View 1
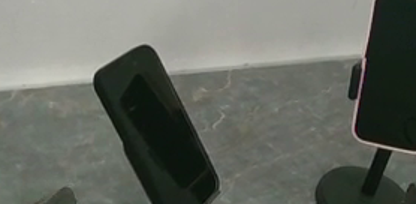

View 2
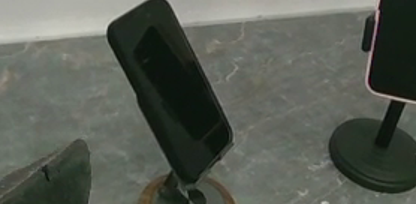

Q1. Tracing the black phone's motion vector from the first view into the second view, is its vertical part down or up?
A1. up

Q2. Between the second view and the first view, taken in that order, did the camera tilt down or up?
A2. up

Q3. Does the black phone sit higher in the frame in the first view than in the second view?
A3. no

